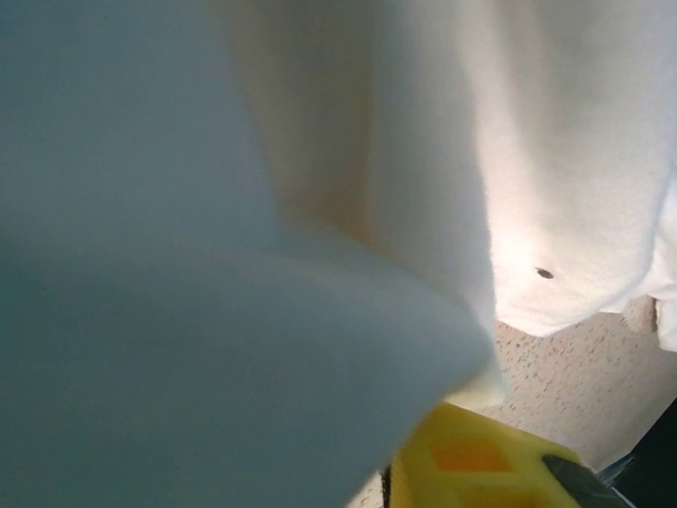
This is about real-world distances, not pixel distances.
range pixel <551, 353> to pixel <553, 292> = 8.2 centimetres
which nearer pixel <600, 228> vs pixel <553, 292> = Pixel <600, 228>
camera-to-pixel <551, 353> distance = 19.6 centimetres
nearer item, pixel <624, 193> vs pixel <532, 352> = Pixel <624, 193>
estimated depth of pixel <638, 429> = 49.4 centimetres
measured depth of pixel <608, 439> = 41.2 centimetres
